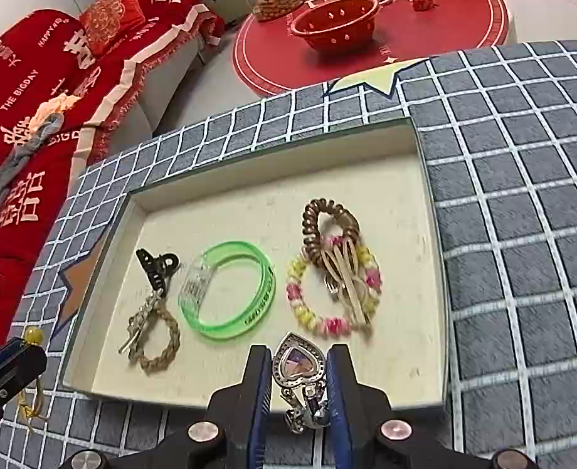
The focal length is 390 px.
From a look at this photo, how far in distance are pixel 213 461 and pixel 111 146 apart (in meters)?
1.323

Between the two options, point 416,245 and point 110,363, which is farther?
point 110,363

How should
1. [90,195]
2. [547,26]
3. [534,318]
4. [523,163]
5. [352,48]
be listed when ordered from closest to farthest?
1. [534,318]
2. [523,163]
3. [90,195]
4. [352,48]
5. [547,26]

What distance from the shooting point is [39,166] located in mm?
1033

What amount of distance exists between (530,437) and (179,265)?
0.958 ft

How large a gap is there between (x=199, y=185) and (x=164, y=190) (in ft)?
0.134

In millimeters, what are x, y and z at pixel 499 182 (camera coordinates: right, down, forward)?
(153, -40, 250)

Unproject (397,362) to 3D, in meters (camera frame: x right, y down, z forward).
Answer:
(0.063, 0.073, 0.206)

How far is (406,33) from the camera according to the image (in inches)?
26.13

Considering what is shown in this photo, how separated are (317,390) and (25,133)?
168.6cm

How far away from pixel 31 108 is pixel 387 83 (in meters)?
1.746

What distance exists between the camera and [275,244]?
0.970 feet

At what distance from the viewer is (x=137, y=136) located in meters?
1.386

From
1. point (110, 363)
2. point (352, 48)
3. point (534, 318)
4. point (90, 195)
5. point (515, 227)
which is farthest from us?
point (352, 48)

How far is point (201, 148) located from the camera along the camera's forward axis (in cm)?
44.3

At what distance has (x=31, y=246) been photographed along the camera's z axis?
0.886m

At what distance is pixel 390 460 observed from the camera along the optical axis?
0.220 ft

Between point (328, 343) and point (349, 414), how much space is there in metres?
0.151

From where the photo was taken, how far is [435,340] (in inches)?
8.09

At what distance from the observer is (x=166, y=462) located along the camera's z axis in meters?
0.061

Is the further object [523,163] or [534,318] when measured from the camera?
[523,163]

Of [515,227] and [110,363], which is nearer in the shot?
[515,227]

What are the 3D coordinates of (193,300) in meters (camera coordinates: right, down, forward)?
(-0.072, 0.049, 0.282)
